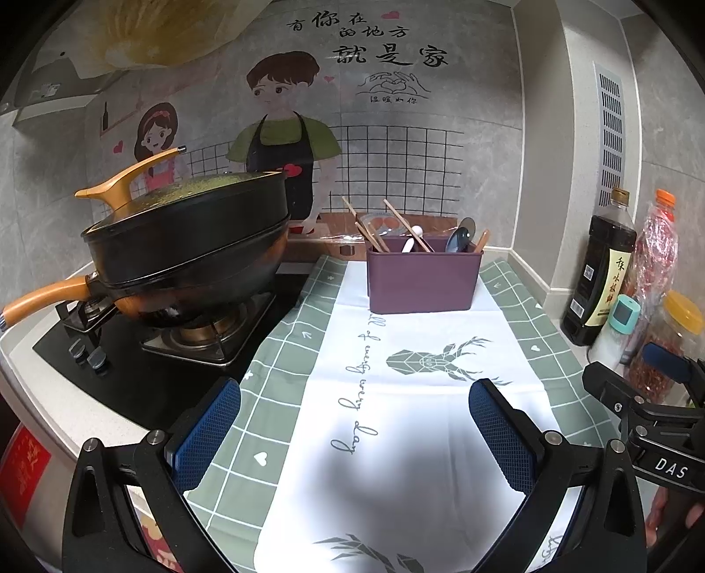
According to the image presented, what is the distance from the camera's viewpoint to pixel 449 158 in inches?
19.27

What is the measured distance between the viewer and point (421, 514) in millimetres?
170

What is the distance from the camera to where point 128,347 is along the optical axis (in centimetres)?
34.7

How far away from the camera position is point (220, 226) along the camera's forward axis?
249 millimetres

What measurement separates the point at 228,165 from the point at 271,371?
50.9cm

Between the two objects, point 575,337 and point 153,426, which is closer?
point 153,426

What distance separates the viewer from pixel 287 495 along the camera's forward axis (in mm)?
188

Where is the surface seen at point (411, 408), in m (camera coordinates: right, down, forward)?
(0.063, 0.121, 0.275)

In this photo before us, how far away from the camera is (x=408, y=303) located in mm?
431

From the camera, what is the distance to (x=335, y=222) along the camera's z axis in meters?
0.595

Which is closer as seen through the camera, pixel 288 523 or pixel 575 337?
pixel 288 523

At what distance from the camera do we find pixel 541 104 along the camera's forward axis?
0.326m

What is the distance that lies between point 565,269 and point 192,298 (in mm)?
569

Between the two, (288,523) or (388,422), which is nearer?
(288,523)

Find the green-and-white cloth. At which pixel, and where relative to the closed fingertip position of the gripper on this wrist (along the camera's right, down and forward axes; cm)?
[423, 352], offset (9.6, 4.0, 22.8)

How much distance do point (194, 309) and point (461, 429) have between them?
0.323m

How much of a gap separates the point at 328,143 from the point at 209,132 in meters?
0.309

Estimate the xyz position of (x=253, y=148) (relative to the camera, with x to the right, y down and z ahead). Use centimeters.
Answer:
(-22.8, -34.0, 52.0)

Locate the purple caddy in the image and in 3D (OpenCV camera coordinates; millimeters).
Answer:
(423,279), at (109, -28, 412)
